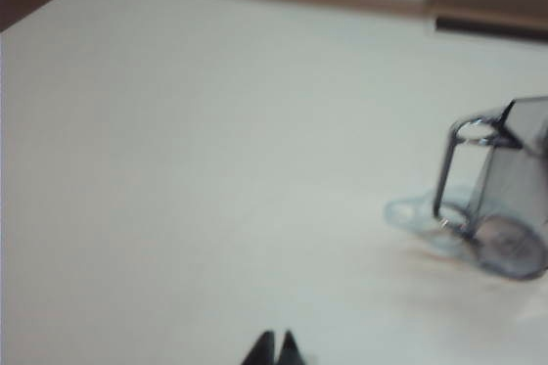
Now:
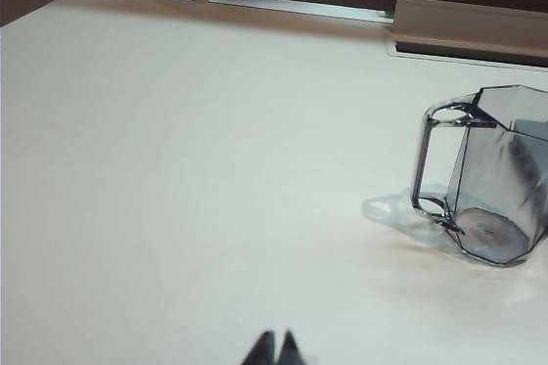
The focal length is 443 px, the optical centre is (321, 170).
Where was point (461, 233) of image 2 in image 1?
[479, 245]
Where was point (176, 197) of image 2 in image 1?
[206, 192]
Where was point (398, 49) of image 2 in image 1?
[439, 25]
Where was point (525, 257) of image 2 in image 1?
[542, 272]
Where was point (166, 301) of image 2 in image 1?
[193, 300]
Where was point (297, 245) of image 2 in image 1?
[317, 248]
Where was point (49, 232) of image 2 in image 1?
[91, 224]
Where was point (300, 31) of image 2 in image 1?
[337, 6]
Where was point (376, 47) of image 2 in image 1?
[415, 24]
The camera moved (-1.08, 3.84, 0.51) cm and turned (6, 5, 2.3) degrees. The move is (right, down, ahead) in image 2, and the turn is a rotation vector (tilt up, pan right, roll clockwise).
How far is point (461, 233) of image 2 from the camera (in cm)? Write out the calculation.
In image 1: (479, 245)
Lens distortion: small
Corrected for the turn = (479, 245) rotated by (-6, -5, -2.3) degrees = (443, 285)
Parallax in y = 285 - 233 = 52 px
Pixels from centre = 285 - 170 = 115 px
Depth = (focal length * move down - pixels from centre * move ahead) / parallax = (443 * 3.84 - 115 * 0.51) / 52 = (1701.12 - 58.65) / 52 = 1642.47 / 52 = 31.6 cm
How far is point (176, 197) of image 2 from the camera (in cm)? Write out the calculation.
In image 1: (206, 192)
Lens distortion: small
Corrected for the turn = (206, 192) rotated by (-6, -5, -2.3) degrees = (164, 246)
Parallax in y = 246 - 197 = 49 px
Pixels from centre = 246 - 170 = 76 px
Depth = (focal length * move down - pixels from centre * move ahead) / parallax = (443 * 3.84 - 76 * 0.51) / 49 = (1701.12 - 38.76) / 49 = 1662.36 / 49 = 33.9 cm
